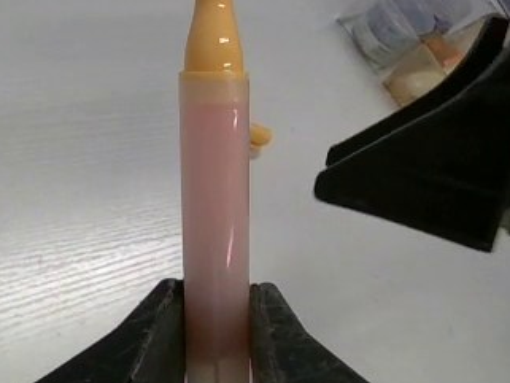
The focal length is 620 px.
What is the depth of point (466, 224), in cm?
25.7
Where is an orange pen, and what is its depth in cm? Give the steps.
Position in the image: (212, 81)
Edge pixels: (181, 189), (248, 189)
Span in the image = 248 - 181 = 67 px
Actual span ≈ 1.4 cm
Distance from the camera = focal length * actual span / span in the image = 620 * 1.4 / 67 = 13.0 cm
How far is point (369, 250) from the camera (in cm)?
51.3
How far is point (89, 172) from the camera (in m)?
0.42
